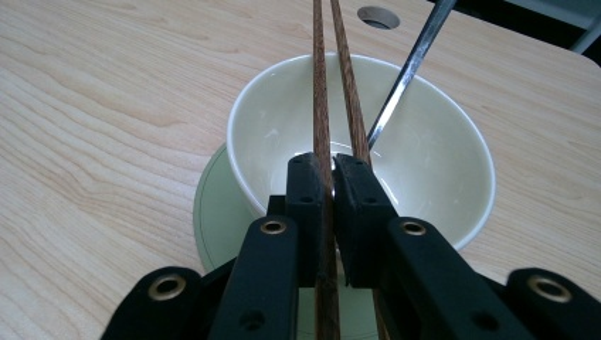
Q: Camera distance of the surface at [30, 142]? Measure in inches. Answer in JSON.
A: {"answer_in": 7.7}
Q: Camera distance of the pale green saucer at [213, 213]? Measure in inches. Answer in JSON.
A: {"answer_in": 7.0}
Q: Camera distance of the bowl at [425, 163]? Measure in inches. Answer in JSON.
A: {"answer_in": 6.9}
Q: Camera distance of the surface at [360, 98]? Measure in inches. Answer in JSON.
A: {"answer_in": 7.3}
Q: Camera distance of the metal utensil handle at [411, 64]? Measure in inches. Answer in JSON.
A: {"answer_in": 6.6}
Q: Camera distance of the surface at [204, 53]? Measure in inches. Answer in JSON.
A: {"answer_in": 10.7}
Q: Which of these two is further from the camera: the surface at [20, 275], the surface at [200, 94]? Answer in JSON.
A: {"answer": "surface at [200, 94]"}
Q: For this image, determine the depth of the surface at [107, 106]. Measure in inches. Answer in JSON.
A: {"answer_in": 8.7}
